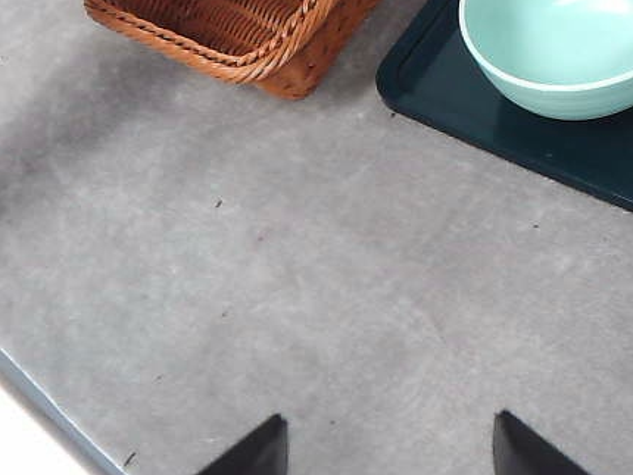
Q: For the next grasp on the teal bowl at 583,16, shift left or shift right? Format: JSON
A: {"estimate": "right"}
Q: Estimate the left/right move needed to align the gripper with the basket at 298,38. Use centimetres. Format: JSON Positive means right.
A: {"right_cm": -4.9}
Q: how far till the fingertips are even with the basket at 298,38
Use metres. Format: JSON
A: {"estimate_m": 0.286}
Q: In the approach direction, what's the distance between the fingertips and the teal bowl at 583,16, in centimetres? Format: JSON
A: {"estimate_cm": 29.9}
